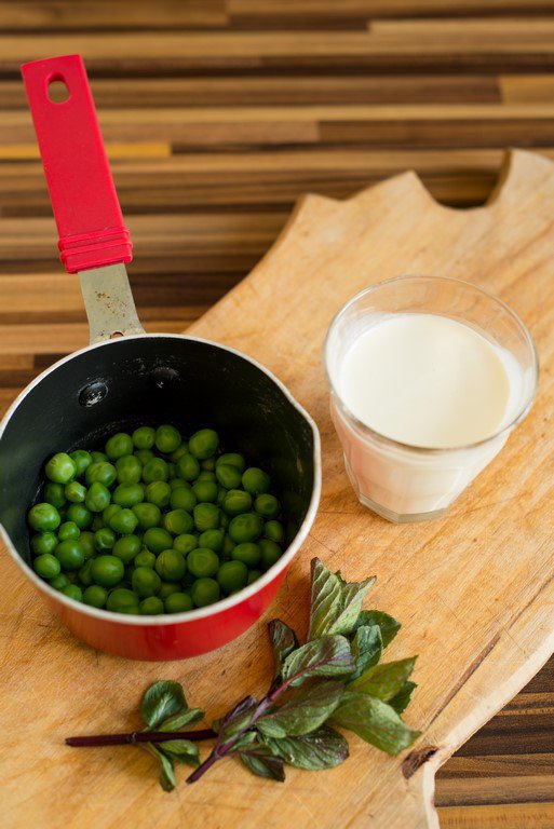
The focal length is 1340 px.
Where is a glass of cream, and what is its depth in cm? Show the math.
Location: (426, 391)
Endpoints: (391, 520), (454, 281)
Apparent size = sqrt((454 - 391)**2 + (520 - 281)**2) = 247 px
Physical size ~ 10.2 cm
Depth = focal length * physical size / apparent size = 1340 * 10.2 / 247 = 55.3 cm
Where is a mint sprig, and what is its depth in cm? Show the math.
Location: (293, 697)
Endpoints: (69, 743), (413, 658)
Apparent size = sqrt((413 - 69)**2 + (743 - 658)**2) = 354 px
Physical size ~ 13.4 cm
Depth = focal length * physical size / apparent size = 1340 * 13.4 / 354 = 50.7 cm
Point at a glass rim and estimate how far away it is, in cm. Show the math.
Location: (418, 447)
Endpoints: (323, 343), (537, 386)
Apparent size = sqrt((537 - 323)**2 + (386 - 343)**2) = 218 px
Physical size ~ 8.4 cm
Depth = focal length * physical size / apparent size = 1340 * 8.4 / 218 = 51.6 cm
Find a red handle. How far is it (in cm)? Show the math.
Location: (76, 165)
Endpoints: (50, 59), (99, 267)
Apparent size = sqrt((99 - 50)**2 + (267 - 59)**2) = 214 px
Physical size ~ 8.7 cm
Depth = focal length * physical size / apparent size = 1340 * 8.7 / 214 = 54.5 cm
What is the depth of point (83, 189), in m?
0.548
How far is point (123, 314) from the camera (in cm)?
55.6
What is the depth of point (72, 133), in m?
0.549
